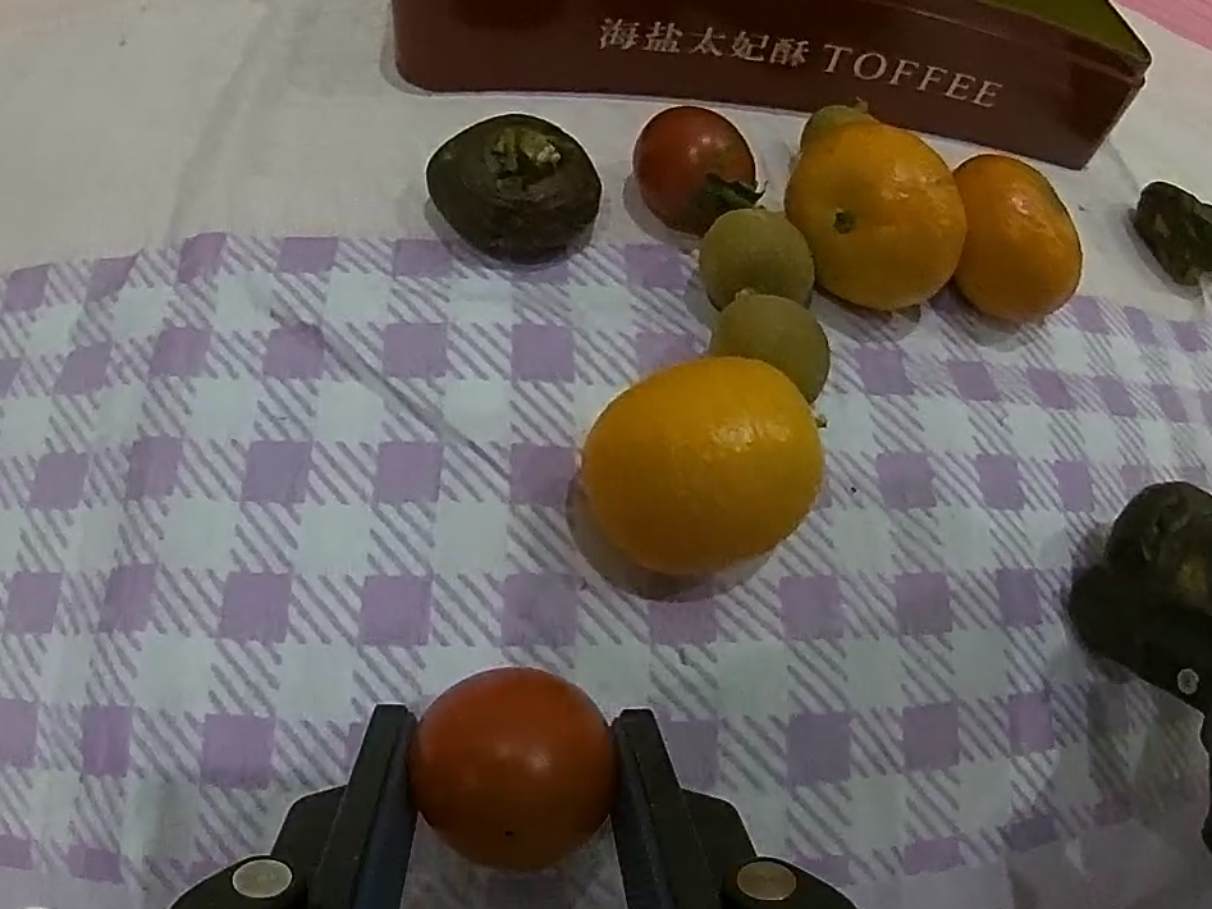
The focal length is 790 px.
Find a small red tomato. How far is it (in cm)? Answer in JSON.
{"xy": [516, 770], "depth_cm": 9.9}
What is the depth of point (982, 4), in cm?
13.9
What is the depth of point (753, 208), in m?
0.15
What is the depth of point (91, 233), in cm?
16.6
